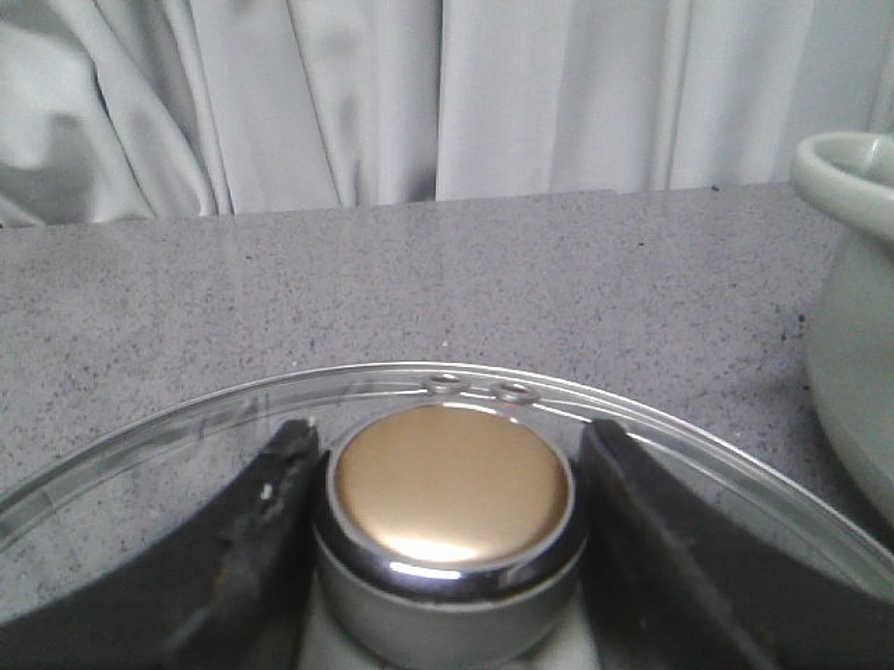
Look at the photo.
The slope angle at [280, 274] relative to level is 0°.
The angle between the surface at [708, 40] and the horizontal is 90°.
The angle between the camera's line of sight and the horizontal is 31°.
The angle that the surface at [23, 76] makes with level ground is 54°.
